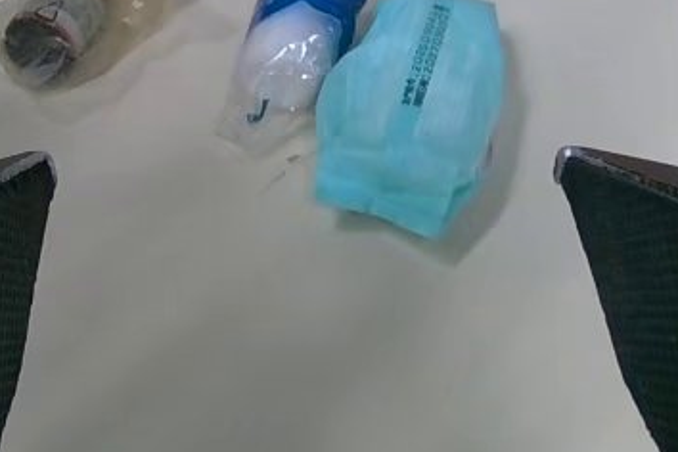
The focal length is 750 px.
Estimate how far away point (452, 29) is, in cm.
22.0
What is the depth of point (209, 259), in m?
0.218
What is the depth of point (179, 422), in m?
0.181
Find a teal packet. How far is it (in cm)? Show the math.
Pixel: (408, 106)
Edges: (324, 84), (493, 128)
Apparent size = sqrt((493 - 324)^2 + (128 - 84)^2) = 175 px
True size: about 4.8 cm
Depth = focal length * true size / apparent size = 750 * 4.8 / 175 = 20.6 cm
